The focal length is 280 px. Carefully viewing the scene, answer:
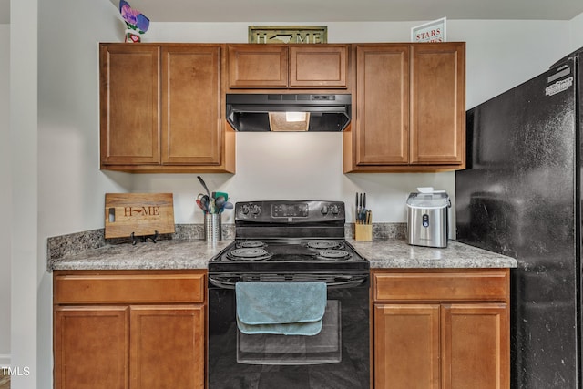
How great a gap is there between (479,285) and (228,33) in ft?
7.70

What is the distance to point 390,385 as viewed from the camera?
147cm

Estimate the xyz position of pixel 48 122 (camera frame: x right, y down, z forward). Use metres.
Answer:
(-1.23, -0.37, 1.44)

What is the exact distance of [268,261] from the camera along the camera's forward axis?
1.49 metres

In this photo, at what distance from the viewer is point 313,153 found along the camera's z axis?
219cm

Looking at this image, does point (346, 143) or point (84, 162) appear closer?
point (84, 162)

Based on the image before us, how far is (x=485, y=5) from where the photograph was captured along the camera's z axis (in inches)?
78.0

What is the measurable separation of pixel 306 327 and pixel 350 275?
337mm

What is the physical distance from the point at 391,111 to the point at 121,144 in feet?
5.69

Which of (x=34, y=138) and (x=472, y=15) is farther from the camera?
(x=472, y=15)

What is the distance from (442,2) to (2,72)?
3.35 meters

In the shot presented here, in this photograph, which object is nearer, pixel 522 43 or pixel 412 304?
pixel 412 304

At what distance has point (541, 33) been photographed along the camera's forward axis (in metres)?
2.15

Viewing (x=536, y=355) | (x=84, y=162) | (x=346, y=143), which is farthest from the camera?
(x=346, y=143)

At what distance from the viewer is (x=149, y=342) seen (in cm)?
145

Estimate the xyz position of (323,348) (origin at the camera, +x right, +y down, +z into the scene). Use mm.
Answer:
(165, 786, 1451)

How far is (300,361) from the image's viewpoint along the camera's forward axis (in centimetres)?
144

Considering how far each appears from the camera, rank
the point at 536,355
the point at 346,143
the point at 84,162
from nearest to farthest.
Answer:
the point at 536,355
the point at 84,162
the point at 346,143

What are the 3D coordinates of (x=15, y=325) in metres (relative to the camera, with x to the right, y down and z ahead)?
(-1.35, 0.64, 1.39)

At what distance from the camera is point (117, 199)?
6.15ft

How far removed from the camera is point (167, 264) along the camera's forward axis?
1.47 m

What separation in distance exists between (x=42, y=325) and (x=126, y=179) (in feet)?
3.40

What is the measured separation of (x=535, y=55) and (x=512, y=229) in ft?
5.03
